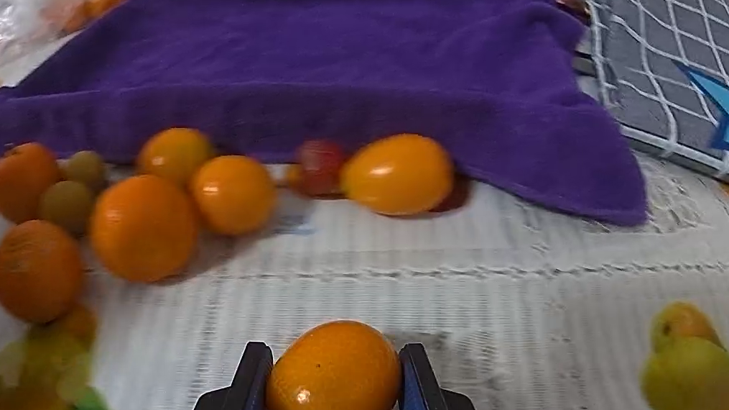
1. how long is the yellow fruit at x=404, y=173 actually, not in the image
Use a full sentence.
From one end to the other, the yellow fruit at x=404, y=173 is roughly 4.4 cm.
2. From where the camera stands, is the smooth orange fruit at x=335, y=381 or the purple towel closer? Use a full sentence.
Of the two, the smooth orange fruit at x=335, y=381 and the purple towel, the one nearest the camera is the smooth orange fruit.
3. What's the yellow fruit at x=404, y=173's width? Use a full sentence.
Measured across, the yellow fruit at x=404, y=173 comes to 3.1 cm.
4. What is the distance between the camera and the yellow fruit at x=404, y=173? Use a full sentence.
The yellow fruit at x=404, y=173 is at a depth of 16.4 cm.
